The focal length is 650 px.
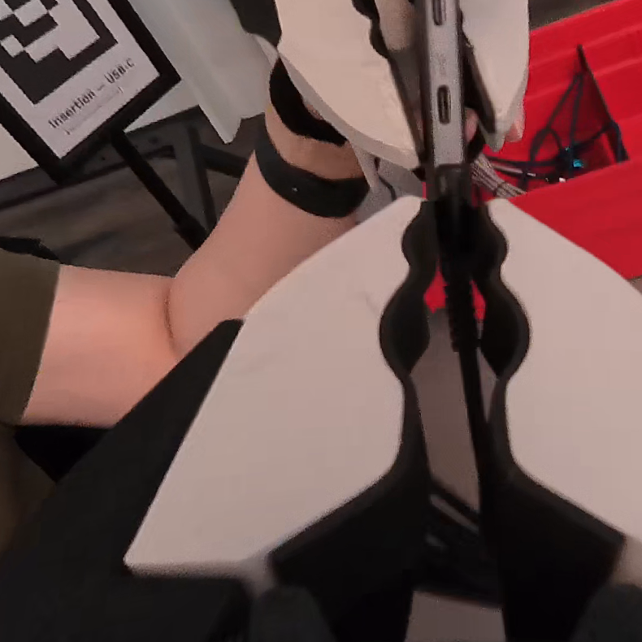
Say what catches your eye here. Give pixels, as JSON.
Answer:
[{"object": "black usb-c cable", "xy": [464, 351]}]

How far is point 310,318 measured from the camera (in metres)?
0.098

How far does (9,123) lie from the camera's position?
2.832ft

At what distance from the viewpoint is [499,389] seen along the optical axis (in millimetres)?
82

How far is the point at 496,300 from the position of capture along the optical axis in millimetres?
97

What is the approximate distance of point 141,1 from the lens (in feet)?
8.464

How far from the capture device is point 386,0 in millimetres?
204
